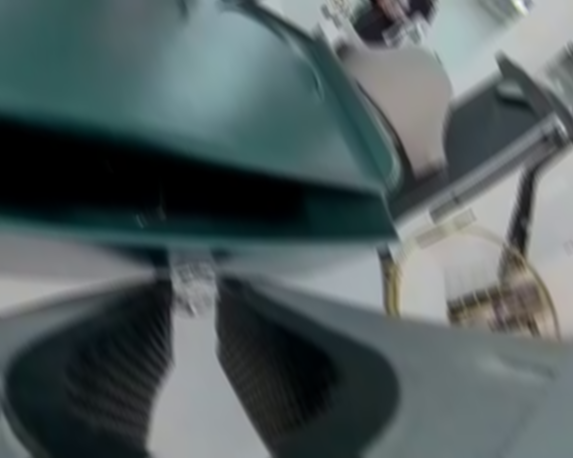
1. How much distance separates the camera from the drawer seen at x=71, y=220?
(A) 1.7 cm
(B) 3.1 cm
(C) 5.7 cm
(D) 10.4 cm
(D)
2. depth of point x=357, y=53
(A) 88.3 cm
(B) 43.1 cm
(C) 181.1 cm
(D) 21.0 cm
(A)
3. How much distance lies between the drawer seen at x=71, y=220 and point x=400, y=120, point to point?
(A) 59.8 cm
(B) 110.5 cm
(B)
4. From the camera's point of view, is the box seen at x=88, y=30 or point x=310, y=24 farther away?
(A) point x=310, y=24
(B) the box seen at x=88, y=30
(A)
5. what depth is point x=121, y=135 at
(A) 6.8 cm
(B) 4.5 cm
(A)
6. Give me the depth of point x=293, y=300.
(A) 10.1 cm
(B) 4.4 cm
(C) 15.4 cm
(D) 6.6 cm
(A)
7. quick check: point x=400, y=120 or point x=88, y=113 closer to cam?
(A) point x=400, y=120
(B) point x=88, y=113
(B)
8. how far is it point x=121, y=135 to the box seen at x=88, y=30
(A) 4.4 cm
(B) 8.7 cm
(A)
